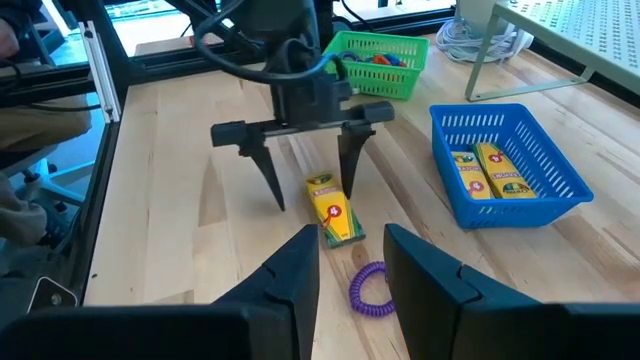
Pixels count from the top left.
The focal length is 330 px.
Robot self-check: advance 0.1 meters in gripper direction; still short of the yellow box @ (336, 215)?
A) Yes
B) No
A) Yes
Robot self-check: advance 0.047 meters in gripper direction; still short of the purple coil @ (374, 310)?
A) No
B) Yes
B) Yes
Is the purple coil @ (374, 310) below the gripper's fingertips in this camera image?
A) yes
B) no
A) yes
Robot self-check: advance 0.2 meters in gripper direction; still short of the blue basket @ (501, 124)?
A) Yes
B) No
A) Yes
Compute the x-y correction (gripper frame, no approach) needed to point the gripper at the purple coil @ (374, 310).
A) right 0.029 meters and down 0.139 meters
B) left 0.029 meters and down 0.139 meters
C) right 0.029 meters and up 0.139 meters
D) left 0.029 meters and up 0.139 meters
A) right 0.029 meters and down 0.139 meters
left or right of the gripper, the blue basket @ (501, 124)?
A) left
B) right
B) right
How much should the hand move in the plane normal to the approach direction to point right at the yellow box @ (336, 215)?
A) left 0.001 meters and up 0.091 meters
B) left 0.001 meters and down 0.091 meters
B) left 0.001 meters and down 0.091 meters
